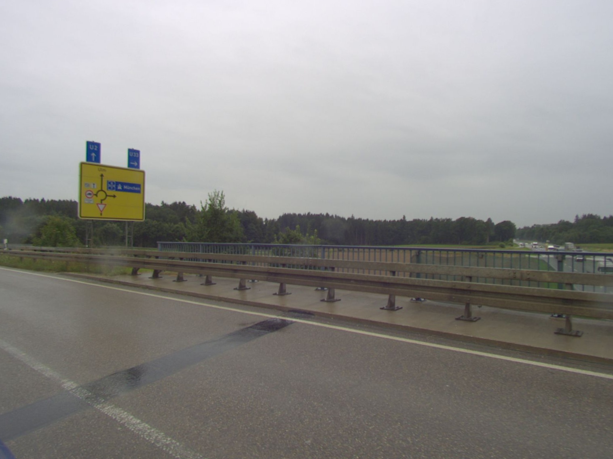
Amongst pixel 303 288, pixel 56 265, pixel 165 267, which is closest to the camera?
pixel 303 288

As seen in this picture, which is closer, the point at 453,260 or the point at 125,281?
the point at 453,260

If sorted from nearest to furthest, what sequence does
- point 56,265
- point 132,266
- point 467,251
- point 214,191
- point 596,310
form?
1. point 596,310
2. point 467,251
3. point 132,266
4. point 56,265
5. point 214,191

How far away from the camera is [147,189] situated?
62.5 ft

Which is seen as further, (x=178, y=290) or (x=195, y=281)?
(x=195, y=281)

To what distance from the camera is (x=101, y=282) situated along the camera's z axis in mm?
12502

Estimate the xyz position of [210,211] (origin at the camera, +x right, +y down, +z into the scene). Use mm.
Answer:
(-5886, -1056, 24560)

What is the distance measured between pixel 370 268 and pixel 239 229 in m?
17.5

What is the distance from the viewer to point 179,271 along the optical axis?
10.8m

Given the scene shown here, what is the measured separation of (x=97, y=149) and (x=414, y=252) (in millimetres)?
15589

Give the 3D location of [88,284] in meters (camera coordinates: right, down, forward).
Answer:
(-6.90, 1.71, 12.62)

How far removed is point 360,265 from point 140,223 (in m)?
14.9

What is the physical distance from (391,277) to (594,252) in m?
3.35

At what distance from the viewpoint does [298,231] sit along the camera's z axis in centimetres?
1850

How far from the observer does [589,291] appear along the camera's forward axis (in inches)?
202

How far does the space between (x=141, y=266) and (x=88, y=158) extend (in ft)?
26.5

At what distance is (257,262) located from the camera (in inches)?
366

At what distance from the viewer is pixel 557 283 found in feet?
20.5

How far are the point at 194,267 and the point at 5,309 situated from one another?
13.4ft

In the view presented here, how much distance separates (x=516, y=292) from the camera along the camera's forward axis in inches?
222

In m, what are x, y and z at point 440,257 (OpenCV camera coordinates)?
(2.48, 0.51, 7.55)

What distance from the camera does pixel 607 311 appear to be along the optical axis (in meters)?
5.03

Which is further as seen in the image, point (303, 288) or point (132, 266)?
point (132, 266)
